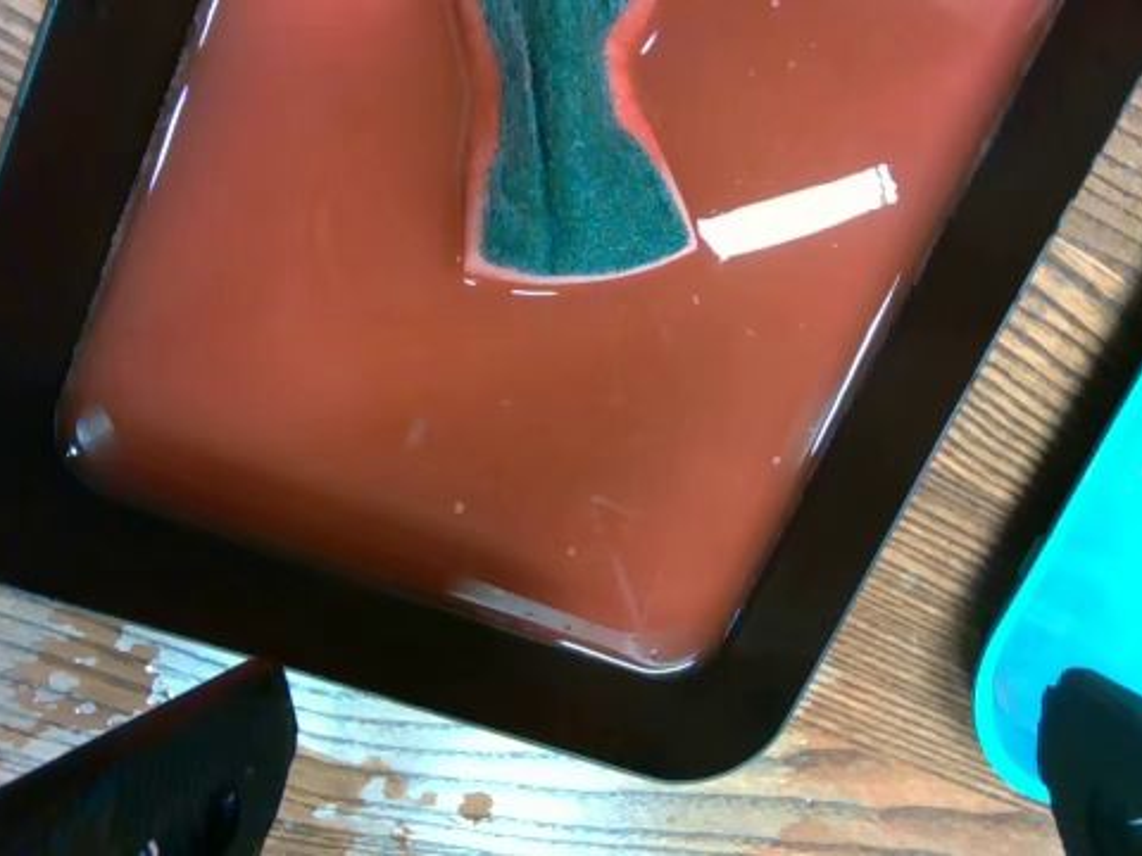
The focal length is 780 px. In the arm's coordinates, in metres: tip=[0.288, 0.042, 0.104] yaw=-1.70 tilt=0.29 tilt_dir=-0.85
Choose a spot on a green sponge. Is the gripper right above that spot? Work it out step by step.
Green sponge: at (579, 212)
Where the gripper would land: (581, 459)
Error right in the image ≈ -0.002 m
Error up in the image ≈ 0.061 m
Image right, in the arm's axes = (cos(yaw), sin(yaw)) = (cos(-1.70), sin(-1.70)) = (-0.129, -0.992)
Image up, in the arm's axes = (-sin(yaw), cos(yaw)) = (0.992, -0.129)
Move = error right × image right + error up × image up = -0.002 × (-0.129, -0.992) + 0.061 × (0.992, -0.129) = (0.061, -0.006) m
Goal = tip + move = (0.288, 0.042) + (0.061, -0.006) = (0.349, 0.036) m
Length of the move = √(0.061² + (-0.006)²) = 0.061 m
Lined up (within 0.02 m)? 0.061 ≥ 0.02, so no
